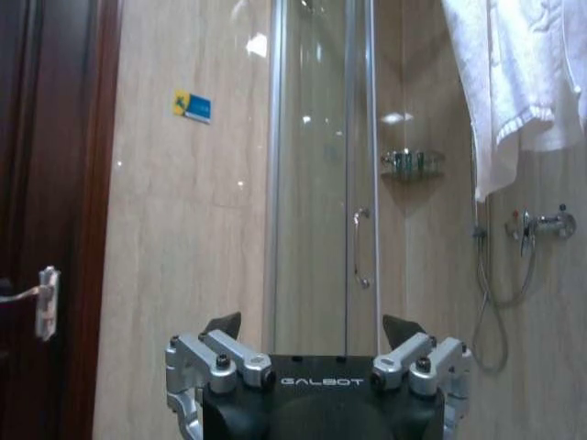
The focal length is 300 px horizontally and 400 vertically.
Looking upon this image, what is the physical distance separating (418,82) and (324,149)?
0.965 meters

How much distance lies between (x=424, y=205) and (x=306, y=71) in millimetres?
839

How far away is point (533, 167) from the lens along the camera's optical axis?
1144 mm

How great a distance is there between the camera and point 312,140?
969 millimetres

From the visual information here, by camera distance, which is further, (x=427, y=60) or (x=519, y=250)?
(x=427, y=60)

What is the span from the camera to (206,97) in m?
1.005

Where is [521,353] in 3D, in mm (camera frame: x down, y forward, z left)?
(376, 1126, -848)

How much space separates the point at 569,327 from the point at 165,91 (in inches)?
58.04

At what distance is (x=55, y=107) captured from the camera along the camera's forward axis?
0.841m

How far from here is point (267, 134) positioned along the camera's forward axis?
1.128m

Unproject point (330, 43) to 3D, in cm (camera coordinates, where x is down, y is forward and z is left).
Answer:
(-42.1, 93.8, -10.2)

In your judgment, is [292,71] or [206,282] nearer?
[206,282]

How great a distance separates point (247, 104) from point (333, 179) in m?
0.432

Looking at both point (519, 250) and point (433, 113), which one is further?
point (433, 113)

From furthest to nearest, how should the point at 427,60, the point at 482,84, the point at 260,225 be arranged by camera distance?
the point at 427,60
the point at 260,225
the point at 482,84

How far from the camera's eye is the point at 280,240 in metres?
1.085

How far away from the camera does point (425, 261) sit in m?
1.479

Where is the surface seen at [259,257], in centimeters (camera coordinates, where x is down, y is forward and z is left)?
(9.5, 107.0, 14.0)

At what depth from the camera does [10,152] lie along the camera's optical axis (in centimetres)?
78.5

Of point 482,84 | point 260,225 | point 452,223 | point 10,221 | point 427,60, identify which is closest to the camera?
point 482,84

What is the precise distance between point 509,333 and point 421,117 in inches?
33.77

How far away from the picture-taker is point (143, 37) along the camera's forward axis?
0.910 meters

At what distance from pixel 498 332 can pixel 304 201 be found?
2.955 feet
